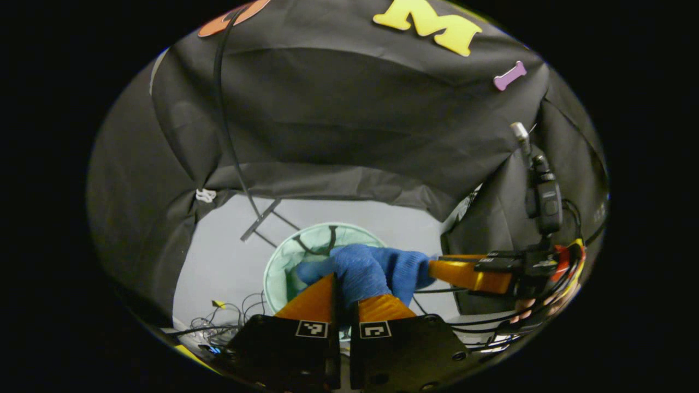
Question: Report the depth value at the surface at 285,197. Measure in centimetres. Leave out the unit.
Answer: 88.5

Question: I need the actual distance from the surface at 265,249 to the surface at 236,197, not the on-screen one. Measure in centimetres. Leave out the unit.
Answer: 38.5

Question: Relative to the camera, is the surface at 236,197 farther off than the surface at 409,137? True or false?
Answer: True.

Question: how about the surface at 492,162, is it farther than 100 centimeters from the camera
True or false?
Answer: False.

Question: Can you tell how far the surface at 258,101 is from the camera? Measure in centimetres. Leave out the unit.
Answer: 41.1

